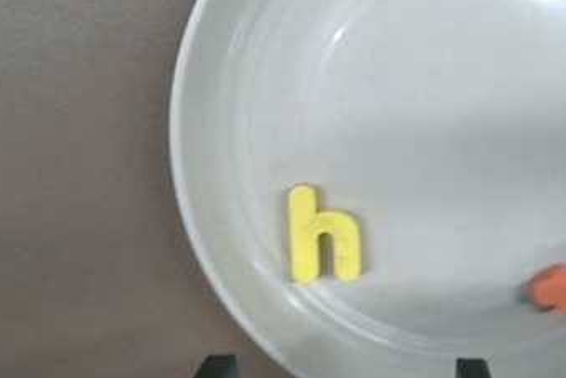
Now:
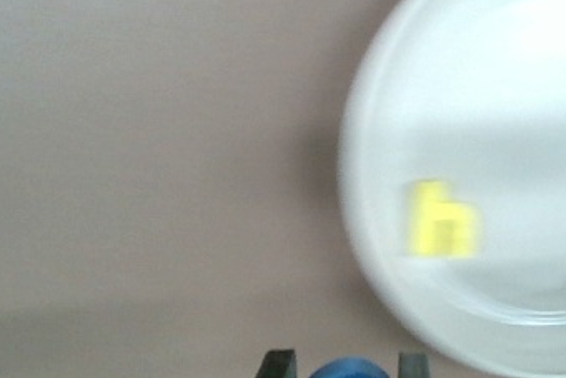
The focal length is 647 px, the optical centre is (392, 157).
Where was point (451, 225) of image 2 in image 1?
[330, 240]
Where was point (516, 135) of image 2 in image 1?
[409, 118]
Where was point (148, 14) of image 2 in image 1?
out of view
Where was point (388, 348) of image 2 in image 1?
out of view
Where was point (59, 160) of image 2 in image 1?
out of view
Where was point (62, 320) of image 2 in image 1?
out of view
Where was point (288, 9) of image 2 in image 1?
out of view
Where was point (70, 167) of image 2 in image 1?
out of view
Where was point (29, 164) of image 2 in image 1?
out of view
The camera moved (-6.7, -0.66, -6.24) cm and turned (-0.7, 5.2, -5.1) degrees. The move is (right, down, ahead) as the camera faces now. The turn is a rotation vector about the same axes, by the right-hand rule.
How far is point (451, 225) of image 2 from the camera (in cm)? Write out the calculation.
Match in image 1: (330, 240)
Lens distortion: small
Corrected for the turn = (330, 240) rotated by (0.7, -5.2, 5.1) degrees = (263, 225)
Shift in x = 263 - 451 = -188 px
Pixels from centre = 263 - 392 = -129 px
Depth = (focal length * move right - pixels from centre * move ahead) / shift = (647 * (-6.7) - (-129) * (-6.24)) / (-188) = (-4334.9 - 804.96) / (-188) = -5139.86 / (-188) = 27.3 cm
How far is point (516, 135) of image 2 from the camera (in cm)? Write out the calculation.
Match in image 1: (409, 118)
Lens distortion: small
Corrected for the turn = (409, 118) rotated by (0.7, -5.2, 5.1) degrees = (354, 109)
Shift in x = 354 - 516 = -162 px
Pixels from centre = 354 - 392 = -38 px
Depth = (focal length * move right - pixels from centre * move ahead) / shift = (647 * (-6.7) - (-38) * (-6.24)) / (-162) = (-4334.9 - 237.12) / (-162) = -4572.02 / (-162) = 28.2 cm
